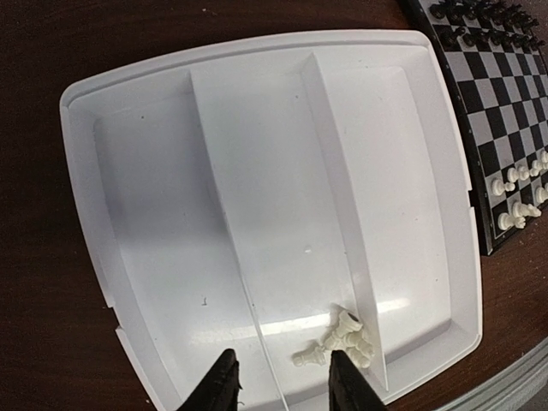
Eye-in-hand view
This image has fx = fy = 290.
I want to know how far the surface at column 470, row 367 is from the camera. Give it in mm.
261 millimetres
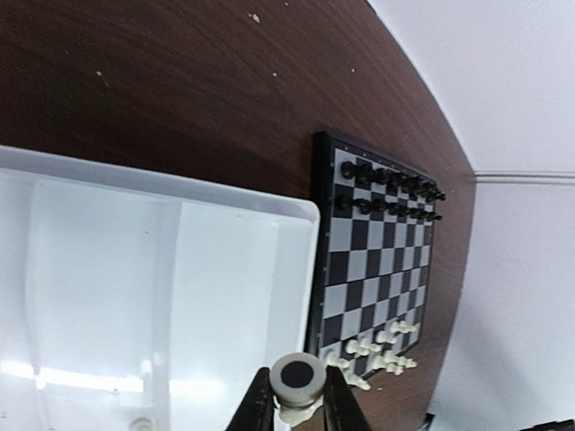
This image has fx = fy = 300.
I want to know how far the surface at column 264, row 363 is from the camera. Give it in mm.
244 millimetres
